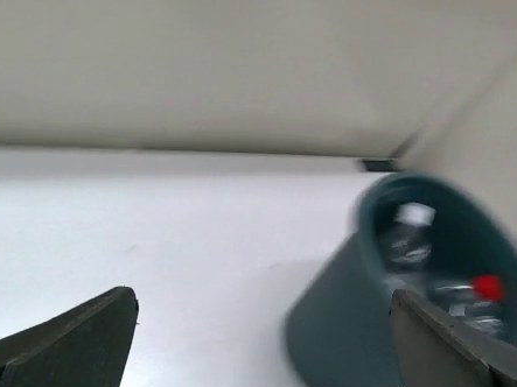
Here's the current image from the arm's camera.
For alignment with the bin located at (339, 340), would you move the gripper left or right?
right
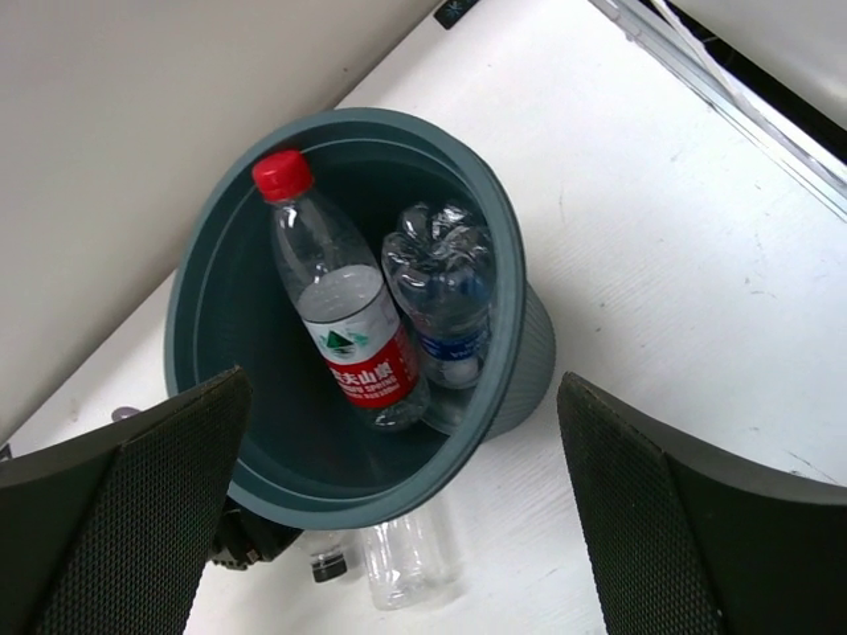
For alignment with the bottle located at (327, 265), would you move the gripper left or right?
left
